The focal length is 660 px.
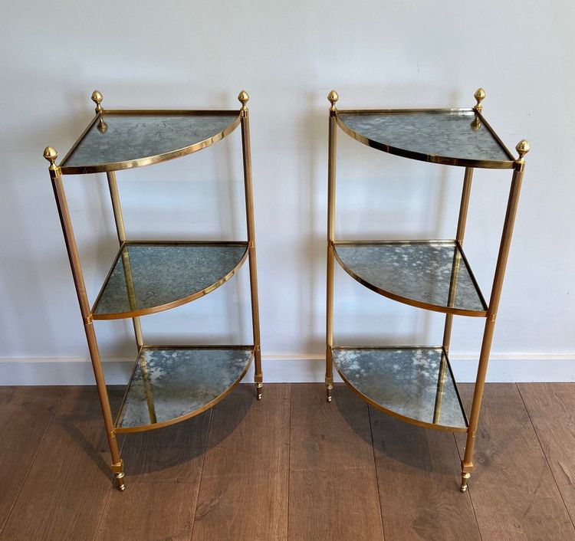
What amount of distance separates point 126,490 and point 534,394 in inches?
50.4

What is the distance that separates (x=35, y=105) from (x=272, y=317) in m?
0.90

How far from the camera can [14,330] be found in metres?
2.08

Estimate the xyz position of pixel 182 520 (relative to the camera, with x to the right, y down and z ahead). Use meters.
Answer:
(-0.27, 0.65, 1.71)

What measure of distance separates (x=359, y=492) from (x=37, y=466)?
918 mm

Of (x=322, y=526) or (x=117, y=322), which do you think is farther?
(x=117, y=322)

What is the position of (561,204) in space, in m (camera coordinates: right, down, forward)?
(0.76, -0.18, 1.83)

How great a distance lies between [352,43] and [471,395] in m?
1.15

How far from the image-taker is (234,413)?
2.04 metres

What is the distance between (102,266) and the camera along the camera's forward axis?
6.42 feet

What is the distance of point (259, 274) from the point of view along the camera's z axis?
6.43 feet

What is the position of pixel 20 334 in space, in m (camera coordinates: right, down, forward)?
(-0.85, 0.20, 2.09)

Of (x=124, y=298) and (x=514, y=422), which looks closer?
(x=124, y=298)

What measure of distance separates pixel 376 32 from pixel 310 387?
1109 millimetres

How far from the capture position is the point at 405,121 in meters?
1.58

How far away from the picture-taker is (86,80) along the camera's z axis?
5.53 feet

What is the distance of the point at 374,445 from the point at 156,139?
3.50 feet

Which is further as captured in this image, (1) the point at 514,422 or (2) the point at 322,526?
(1) the point at 514,422

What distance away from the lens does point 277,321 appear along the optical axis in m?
2.04

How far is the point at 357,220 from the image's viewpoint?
1867 mm

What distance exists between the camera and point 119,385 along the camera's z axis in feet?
7.11
